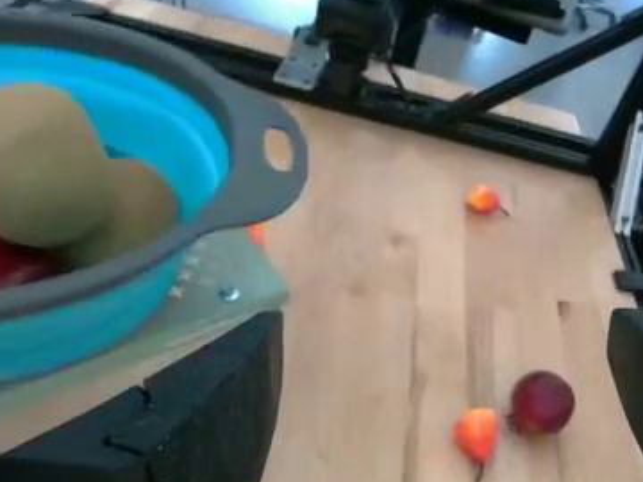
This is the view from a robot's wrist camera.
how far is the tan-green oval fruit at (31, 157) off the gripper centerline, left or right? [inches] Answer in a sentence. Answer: The left/right gap between the gripper fingers and the tan-green oval fruit at (31, 157) measures 5.1in left.
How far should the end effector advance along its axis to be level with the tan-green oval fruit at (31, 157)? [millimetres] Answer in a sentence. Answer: Projected onto the approach axis, the distance from the fingertips to the tan-green oval fruit at (31, 157) comes to 91mm.
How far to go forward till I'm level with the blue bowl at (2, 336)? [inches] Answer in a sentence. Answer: Depth-wise, along the approach, the blue bowl at (2, 336) lies in front of the fingers by 2.7in.
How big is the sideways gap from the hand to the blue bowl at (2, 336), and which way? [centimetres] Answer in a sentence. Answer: The left-right offset of the blue bowl at (2, 336) with respect to the end effector is 13.8cm left.
